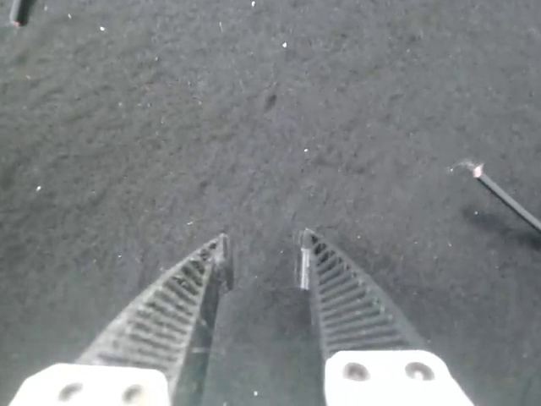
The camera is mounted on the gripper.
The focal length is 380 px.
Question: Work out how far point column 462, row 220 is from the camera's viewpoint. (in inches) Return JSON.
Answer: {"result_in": 5.9}

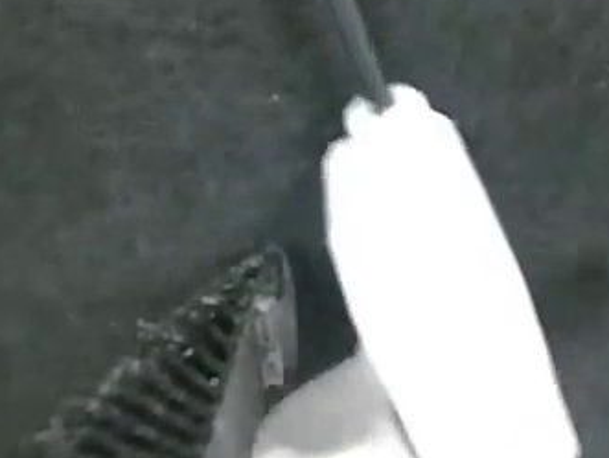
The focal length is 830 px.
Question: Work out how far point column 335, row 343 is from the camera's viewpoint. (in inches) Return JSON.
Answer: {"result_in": 5.5}

